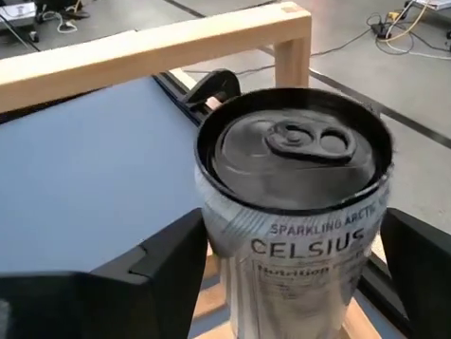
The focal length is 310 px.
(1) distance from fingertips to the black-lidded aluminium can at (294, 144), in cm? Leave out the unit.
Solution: 3.1
